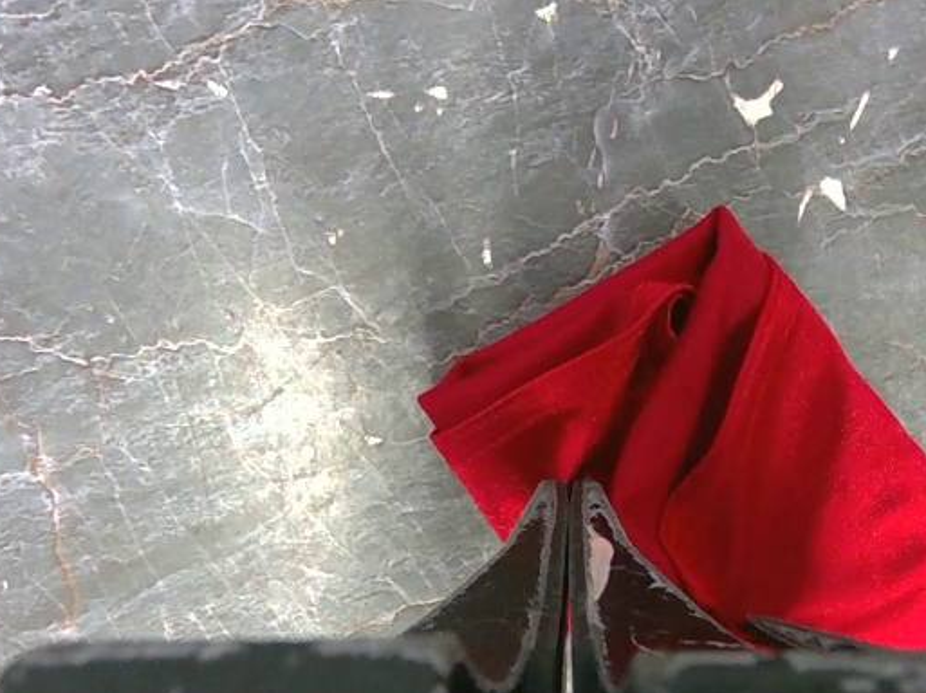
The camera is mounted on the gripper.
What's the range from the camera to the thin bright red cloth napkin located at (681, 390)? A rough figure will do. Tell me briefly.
16 centimeters from the camera.
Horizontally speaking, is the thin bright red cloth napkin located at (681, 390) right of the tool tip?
Yes.
